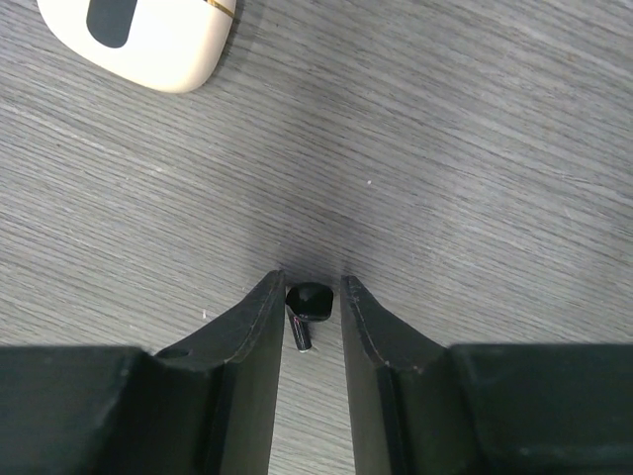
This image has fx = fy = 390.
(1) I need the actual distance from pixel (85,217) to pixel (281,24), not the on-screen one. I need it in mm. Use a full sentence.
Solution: From pixel (85,217) to pixel (281,24) it is 101 millimeters.
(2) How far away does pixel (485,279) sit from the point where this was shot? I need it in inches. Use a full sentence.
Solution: From where the picture was taken, pixel (485,279) is about 5.8 inches away.
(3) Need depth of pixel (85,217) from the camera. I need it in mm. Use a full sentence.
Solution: Measured from the camera, pixel (85,217) is 148 millimeters away.
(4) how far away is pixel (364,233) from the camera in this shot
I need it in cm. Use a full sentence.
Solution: From the lens, pixel (364,233) is about 14.4 centimeters away.
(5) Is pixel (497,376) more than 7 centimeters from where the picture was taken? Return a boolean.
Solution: false
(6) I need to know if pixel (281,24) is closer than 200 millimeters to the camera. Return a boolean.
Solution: true
